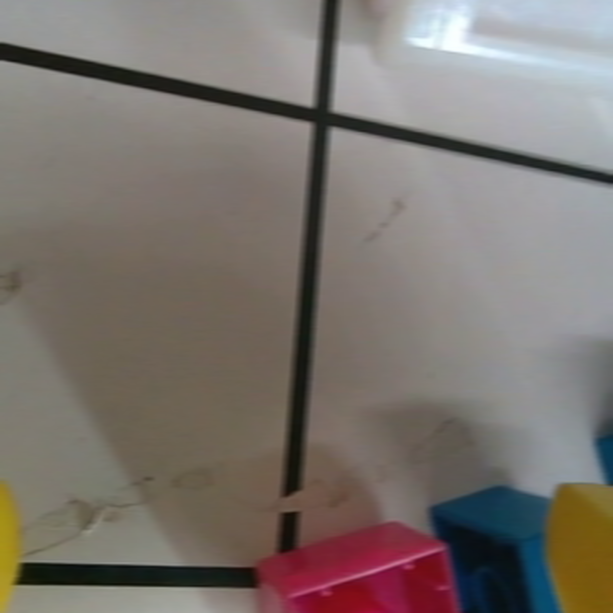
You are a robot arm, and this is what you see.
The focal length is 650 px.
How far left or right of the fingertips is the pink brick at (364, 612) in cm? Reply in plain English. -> Something like 1.5 centimetres right.
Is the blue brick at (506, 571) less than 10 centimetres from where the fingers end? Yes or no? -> yes
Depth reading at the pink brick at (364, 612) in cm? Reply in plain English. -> 11.2 centimetres from the camera.
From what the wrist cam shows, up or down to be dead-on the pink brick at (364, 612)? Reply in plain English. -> Shift down, then it points at the pink brick at (364, 612).
